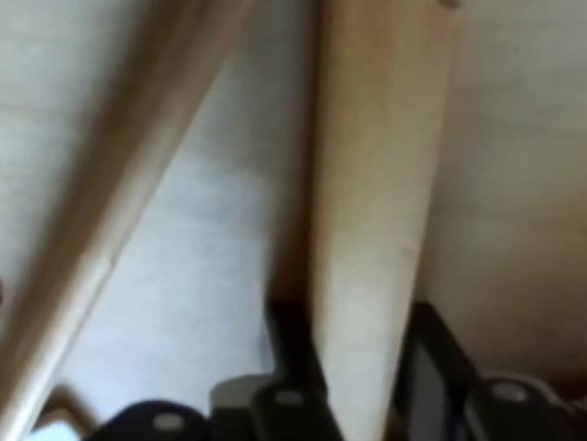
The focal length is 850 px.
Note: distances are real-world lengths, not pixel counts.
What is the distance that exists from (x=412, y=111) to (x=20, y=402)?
0.321 ft

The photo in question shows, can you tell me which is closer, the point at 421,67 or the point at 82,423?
the point at 421,67

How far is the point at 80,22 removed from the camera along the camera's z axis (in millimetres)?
135

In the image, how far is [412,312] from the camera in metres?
0.162

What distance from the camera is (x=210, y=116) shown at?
14.6 centimetres

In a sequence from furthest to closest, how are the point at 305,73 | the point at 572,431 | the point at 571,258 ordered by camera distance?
the point at 571,258, the point at 305,73, the point at 572,431

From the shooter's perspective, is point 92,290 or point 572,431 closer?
point 572,431

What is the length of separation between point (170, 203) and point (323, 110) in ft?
0.108

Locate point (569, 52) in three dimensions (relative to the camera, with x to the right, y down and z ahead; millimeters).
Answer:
(46, -28, 150)

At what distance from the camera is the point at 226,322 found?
6.61 inches

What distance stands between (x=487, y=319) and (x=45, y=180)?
0.092m

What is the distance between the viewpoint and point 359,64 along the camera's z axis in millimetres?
133

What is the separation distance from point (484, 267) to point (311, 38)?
5.8cm

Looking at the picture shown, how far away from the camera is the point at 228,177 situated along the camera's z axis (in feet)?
0.500

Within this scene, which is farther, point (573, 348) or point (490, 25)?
point (573, 348)

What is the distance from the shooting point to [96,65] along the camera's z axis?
0.139 m

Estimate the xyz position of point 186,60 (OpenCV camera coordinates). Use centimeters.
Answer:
(-1.8, -2.6, 14.0)

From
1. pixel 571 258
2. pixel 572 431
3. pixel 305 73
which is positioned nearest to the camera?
pixel 572 431

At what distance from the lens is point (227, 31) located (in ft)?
0.453

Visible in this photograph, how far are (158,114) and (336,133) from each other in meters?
0.030

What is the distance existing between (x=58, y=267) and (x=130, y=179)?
0.92 inches

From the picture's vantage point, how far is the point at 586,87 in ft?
0.502

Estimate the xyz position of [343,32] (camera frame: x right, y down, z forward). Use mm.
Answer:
(7, -29, 133)
